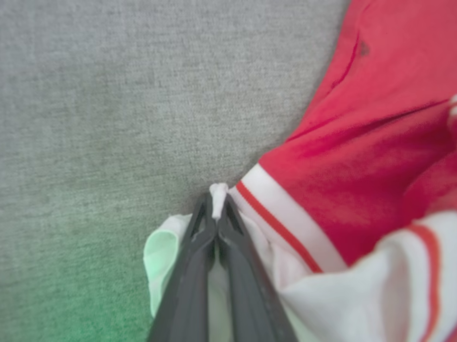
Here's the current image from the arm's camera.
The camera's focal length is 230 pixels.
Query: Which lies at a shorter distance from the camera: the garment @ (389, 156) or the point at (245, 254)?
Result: the point at (245, 254)
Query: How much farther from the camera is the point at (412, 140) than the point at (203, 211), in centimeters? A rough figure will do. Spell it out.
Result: two centimetres
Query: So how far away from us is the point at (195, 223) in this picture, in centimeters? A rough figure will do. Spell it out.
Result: eight centimetres
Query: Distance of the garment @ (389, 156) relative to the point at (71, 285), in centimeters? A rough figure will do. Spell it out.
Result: fourteen centimetres
